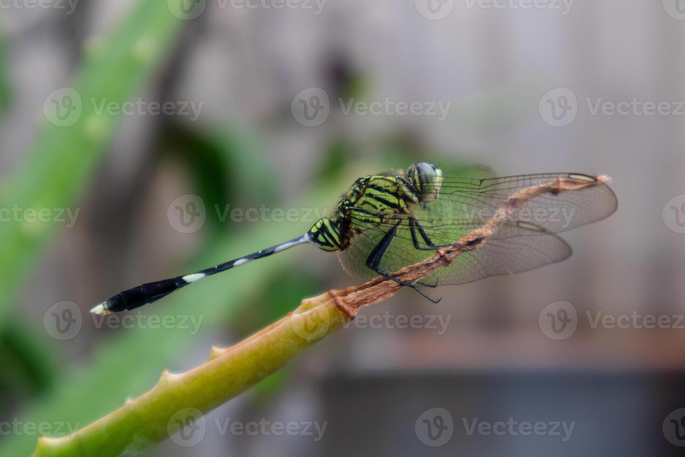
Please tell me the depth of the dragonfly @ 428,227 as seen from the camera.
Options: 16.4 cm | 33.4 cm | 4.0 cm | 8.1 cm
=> 8.1 cm
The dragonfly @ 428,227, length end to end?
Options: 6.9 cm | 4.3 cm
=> 6.9 cm
